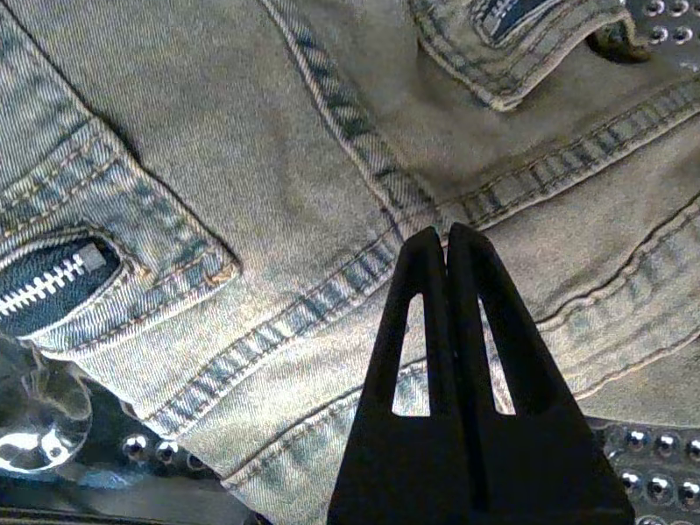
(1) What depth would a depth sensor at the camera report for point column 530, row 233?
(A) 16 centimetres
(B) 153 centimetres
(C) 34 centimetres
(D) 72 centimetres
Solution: A
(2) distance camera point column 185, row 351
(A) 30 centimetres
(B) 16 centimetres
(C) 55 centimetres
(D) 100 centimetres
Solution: B
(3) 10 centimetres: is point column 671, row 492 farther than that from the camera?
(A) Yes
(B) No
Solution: A
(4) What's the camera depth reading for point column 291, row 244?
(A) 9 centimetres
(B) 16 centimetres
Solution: B
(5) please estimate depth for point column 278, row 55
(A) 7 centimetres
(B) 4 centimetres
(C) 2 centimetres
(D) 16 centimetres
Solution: D
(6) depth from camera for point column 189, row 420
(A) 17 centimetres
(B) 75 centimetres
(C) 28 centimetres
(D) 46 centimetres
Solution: A
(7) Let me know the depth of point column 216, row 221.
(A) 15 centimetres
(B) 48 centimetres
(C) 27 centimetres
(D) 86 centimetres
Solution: A
